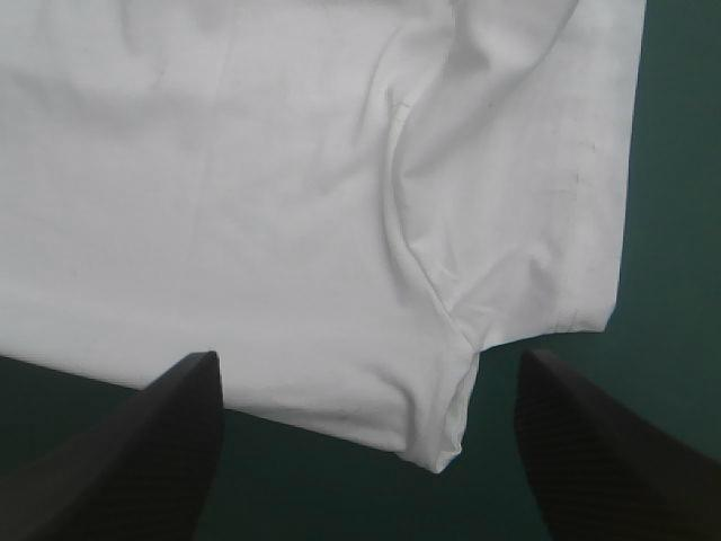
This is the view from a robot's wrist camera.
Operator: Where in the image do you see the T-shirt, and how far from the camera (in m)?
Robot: (x=282, y=168), 0.288 m
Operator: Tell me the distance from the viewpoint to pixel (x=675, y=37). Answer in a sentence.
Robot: The image puts pixel (x=675, y=37) at a depth of 0.254 m.
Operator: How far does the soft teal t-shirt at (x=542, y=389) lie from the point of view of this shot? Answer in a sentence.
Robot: I'd need a view that shows the soft teal t-shirt, and this one doesn't.
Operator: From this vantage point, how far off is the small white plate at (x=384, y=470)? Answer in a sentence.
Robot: I can't find the small white plate in this picture.
